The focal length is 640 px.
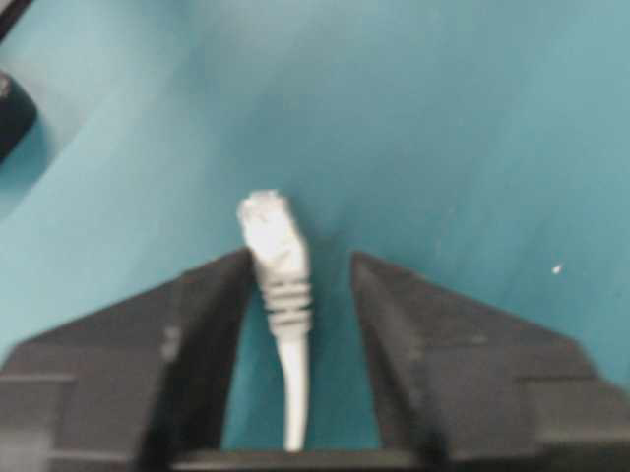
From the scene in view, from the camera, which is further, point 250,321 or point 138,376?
point 250,321

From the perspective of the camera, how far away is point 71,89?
18.1cm

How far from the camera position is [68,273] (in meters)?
0.171

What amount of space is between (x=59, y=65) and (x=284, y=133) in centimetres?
6.7

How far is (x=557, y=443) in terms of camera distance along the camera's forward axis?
2.75 inches

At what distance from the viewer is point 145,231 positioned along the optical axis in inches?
6.92

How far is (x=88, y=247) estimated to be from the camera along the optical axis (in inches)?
6.81

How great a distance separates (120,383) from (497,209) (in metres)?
0.136

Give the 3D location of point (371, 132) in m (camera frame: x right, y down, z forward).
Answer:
(0.018, -0.033, 0.187)

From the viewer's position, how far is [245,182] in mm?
181

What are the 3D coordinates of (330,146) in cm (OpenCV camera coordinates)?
(0.6, -2.9, 18.5)

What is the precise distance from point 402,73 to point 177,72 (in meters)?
0.066

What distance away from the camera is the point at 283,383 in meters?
0.168

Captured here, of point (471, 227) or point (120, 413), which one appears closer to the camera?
point (120, 413)

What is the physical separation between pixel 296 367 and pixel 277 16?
0.104m

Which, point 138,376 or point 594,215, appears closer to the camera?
point 138,376

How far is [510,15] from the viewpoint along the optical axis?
0.201 metres

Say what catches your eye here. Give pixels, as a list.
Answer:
- white cable [286,325]
- plug [271,231]
